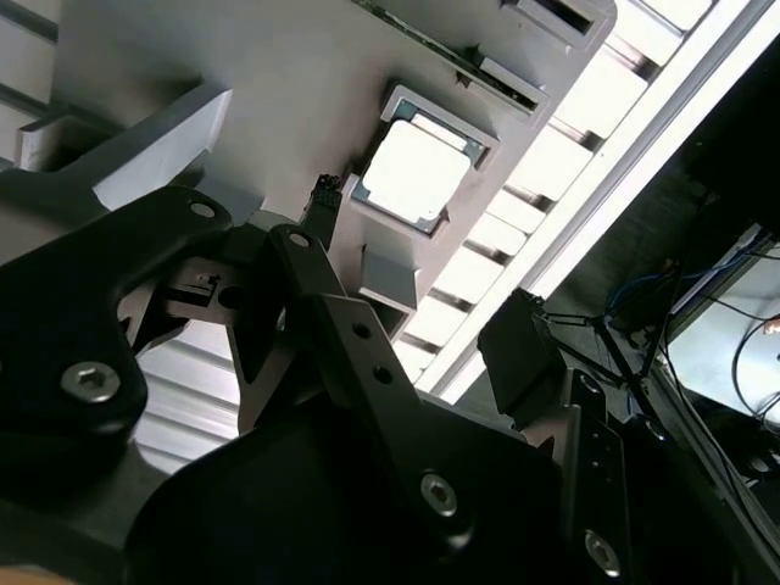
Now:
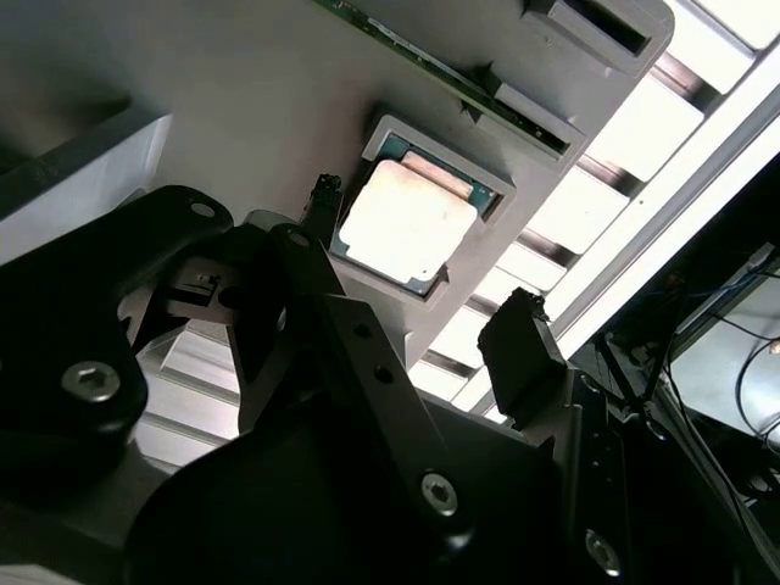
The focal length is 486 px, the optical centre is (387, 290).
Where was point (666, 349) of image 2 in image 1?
[661, 329]
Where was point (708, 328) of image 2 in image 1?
[703, 310]
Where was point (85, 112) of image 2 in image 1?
[166, 88]
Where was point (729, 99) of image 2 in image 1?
[665, 70]
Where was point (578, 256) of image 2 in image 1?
[554, 202]
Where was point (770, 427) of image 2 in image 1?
[767, 406]
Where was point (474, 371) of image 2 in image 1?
[473, 306]
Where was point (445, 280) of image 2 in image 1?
[446, 220]
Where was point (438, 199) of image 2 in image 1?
[439, 151]
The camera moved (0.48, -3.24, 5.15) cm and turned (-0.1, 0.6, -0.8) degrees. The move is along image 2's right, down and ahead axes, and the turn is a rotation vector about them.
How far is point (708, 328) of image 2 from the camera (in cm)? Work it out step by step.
Same point in image 1: (703, 310)
Lens distortion: small
Corrected for the turn = (703, 310) rotated by (0.1, -0.6, 0.8) degrees = (695, 313)
Shift in y = 313 - 328 = -15 px
Pixels from centre = 313 - 290 = 23 px
Depth = (focal length * move down - pixels from centre * move ahead) / shift = (486 * (-3.24) - 23 * 5.15) / (-15) = (-1574.64 - 118.45) / (-15) = -1693.09 / (-15) = 112.9 cm
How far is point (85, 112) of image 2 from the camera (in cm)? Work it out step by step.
Same point in image 1: (166, 88)
Lens distortion: small
Corrected for the turn = (166, 88) rotated by (0.1, -0.6, 0.8) degrees = (163, 83)
Shift in x = 163 - 85 = 78 px
Pixels from centre = 163 - 387 = -224 px
Depth = (focal length * move right - pixels from centre * move ahead) / shift = (486 * 0.48 - (-224) * 5.15) / 78 = (233.28 - (-1153.6)) / 78 = 1386.88 / 78 = 17.8 cm
